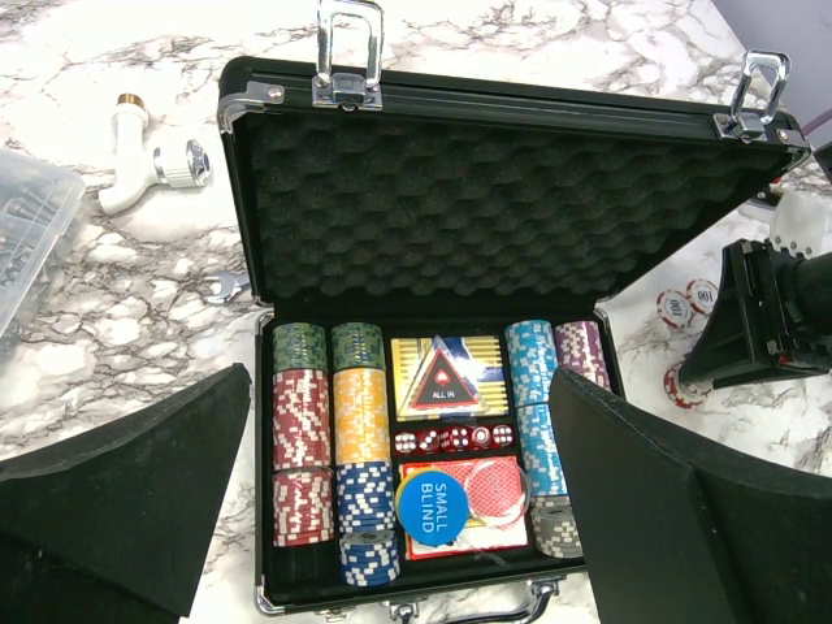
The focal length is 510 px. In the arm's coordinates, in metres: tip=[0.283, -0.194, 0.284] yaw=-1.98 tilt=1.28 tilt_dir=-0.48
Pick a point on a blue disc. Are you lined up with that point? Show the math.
Blue disc: at (434, 501)
Going straight down, the gripper lands at: (336, 467)
Offset right in the image: about 0.070 m
Offset up in the image: about -0.022 m
Image right, in the arm's axes = (cos(yaw), sin(yaw)) = (cos(-1.98), sin(-1.98)) = (-0.398, -0.917)
Image up, in the arm's axes = (-sin(yaw), cos(yaw)) = (0.917, -0.398)
Move = offset right * image right + offset up * image up = 0.070 * (-0.398, -0.917) + (-0.022) * (0.917, -0.398) = (-0.048, -0.055) m
Goal = tip + move = (0.283, -0.194) + (-0.048, -0.055) = (0.235, -0.249) m
Distance to move = sqrt((-0.048)^2 + (-0.055)^2) = 0.073 m
Lined up (within 0.02 m)? 0.073 >= 0.02, so no
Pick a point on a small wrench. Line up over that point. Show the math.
Small wrench: at (232, 282)
Going straight down, the gripper lands at: (336, 467)
Offset right in the image: about -0.091 m
Offset up in the image: about 0.148 m
Image right, in the arm's axes = (cos(yaw), sin(yaw)) = (cos(-1.98), sin(-1.98)) = (-0.398, -0.917)
Image up, in the arm's axes = (-sin(yaw), cos(yaw)) = (0.917, -0.398)
Move = offset right * image right + offset up * image up = -0.091 * (-0.398, -0.917) + 0.148 * (0.917, -0.398) = (0.172, 0.025) m
Goal = tip + move = (0.283, -0.194) + (0.172, 0.025) = (0.455, -0.169) m
Distance to move = sqrt(0.172^2 + 0.025^2) = 0.174 m
Lined up before the move (within 0.02 m)? 0.174 >= 0.02, so no
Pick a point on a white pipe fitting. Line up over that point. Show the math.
White pipe fitting: at (177, 168)
Going straight down, the gripper lands at: (336, 467)
Offset right in the image: about -0.142 m
Offset up in the image: about 0.232 m
Image right, in the arm's axes = (cos(yaw), sin(yaw)) = (cos(-1.98), sin(-1.98)) = (-0.398, -0.917)
Image up, in the arm's axes = (-sin(yaw), cos(yaw)) = (0.917, -0.398)
Move = offset right * image right + offset up * image up = -0.142 * (-0.398, -0.917) + 0.232 * (0.917, -0.398) = (0.269, 0.038) m
Goal = tip + move = (0.283, -0.194) + (0.269, 0.038) = (0.552, -0.156) m
Distance to move = sqrt(0.269^2 + 0.038^2) = 0.272 m
Lined up before the move (within 0.02 m)? 0.272 >= 0.02, so no
